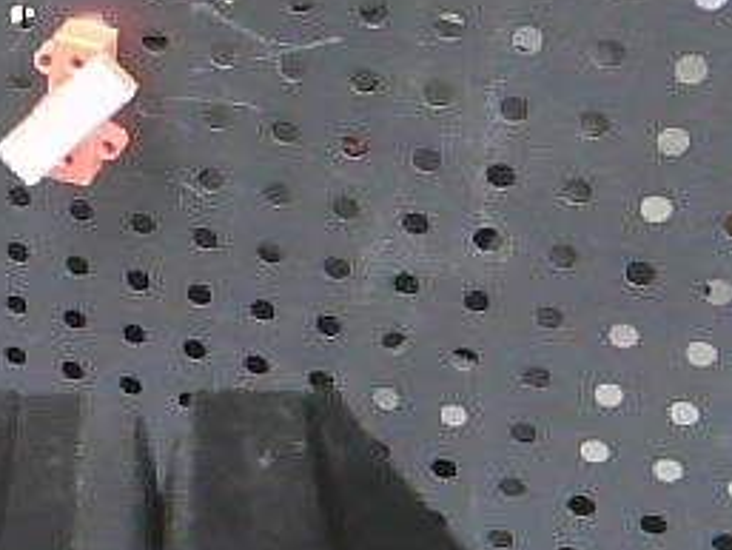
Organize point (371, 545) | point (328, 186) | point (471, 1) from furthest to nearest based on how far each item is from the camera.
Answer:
point (328, 186)
point (471, 1)
point (371, 545)

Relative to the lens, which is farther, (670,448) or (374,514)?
(670,448)

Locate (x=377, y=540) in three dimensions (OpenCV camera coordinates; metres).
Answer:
(0.001, 0.016, 0.090)

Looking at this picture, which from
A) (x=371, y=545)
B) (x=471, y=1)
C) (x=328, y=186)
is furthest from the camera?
(x=328, y=186)

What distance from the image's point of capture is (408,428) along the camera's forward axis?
354mm

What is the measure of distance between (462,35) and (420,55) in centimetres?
1.0

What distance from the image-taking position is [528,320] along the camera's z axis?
0.332m

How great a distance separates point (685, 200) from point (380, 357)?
0.081 m

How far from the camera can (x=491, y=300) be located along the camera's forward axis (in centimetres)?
33.2

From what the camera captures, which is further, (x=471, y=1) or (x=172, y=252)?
(x=172, y=252)

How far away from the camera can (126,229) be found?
0.342 m

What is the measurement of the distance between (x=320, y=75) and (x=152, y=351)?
3.58 inches

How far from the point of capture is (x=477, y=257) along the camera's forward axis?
327 millimetres

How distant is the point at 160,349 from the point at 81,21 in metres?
0.089

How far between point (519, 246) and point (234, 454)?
0.230 meters

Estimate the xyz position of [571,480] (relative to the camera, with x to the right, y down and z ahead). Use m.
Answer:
(0.047, 0.047, 0.351)

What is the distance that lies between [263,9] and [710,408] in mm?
133

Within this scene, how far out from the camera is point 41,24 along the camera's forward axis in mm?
319

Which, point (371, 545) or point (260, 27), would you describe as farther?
point (260, 27)

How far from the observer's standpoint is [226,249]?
339 mm

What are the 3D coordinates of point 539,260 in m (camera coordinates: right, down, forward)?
(0.038, -0.003, 0.324)

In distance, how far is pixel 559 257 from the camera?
325 mm

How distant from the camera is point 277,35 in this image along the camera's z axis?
0.308m
